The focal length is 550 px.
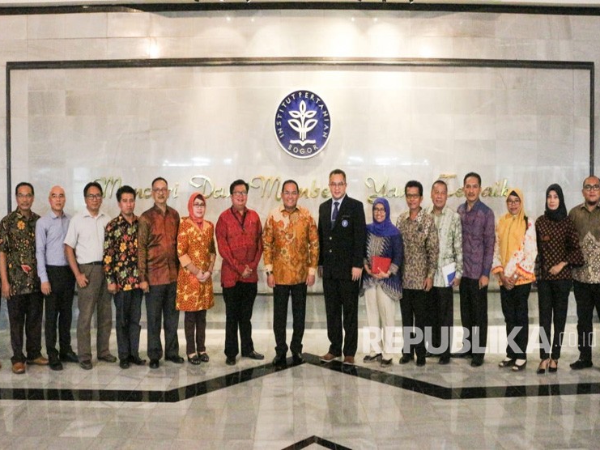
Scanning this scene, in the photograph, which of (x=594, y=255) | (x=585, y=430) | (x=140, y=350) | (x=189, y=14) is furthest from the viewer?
(x=189, y=14)

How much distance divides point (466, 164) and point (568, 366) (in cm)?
256

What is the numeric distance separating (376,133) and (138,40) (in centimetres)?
295

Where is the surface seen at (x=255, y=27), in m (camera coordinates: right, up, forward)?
(-0.51, 2.27, 6.25)

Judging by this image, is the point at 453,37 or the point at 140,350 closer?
the point at 140,350

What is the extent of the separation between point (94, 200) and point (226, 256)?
1.22 meters

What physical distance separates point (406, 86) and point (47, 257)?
13.9 feet

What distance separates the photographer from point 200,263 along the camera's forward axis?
471 centimetres

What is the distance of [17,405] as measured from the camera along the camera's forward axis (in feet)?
12.4

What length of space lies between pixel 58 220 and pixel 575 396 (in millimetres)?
4323

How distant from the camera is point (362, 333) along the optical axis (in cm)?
581

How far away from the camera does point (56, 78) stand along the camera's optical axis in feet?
20.8

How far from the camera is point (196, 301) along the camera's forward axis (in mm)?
4687

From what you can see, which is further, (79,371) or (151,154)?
(151,154)

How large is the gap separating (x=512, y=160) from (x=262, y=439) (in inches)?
182

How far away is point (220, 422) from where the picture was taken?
11.3 ft

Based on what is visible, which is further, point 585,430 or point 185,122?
point 185,122

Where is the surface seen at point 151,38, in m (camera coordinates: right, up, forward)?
(-1.71, 2.14, 6.28)

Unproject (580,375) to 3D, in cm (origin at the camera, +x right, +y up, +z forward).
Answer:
(226, -122, 440)

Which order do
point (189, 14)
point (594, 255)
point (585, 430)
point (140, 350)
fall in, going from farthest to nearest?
point (189, 14) > point (140, 350) > point (594, 255) > point (585, 430)

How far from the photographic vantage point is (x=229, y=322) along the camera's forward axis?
4.79 meters

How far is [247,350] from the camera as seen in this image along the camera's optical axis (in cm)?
494

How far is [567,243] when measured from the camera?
14.7ft
